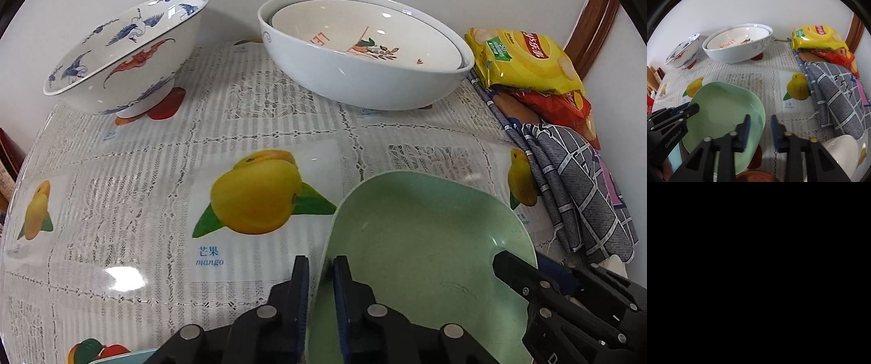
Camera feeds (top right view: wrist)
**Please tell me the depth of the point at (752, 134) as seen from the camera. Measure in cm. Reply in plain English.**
In camera coordinates, the point at (752, 134) has a depth of 12.3 centimeters.

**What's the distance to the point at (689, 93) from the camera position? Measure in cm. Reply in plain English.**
The point at (689, 93) appears at a camera distance of 16.3 centimeters.

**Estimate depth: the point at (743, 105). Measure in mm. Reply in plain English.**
The distance between the lens and the point at (743, 105) is 146 millimeters.

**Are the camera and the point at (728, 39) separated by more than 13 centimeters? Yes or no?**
Yes

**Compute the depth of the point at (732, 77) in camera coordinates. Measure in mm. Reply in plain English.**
Measured from the camera, the point at (732, 77) is 183 millimeters away.

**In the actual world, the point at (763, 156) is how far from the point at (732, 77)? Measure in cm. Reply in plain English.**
The direct distance between the point at (763, 156) and the point at (732, 77) works out to 16.8 centimeters.

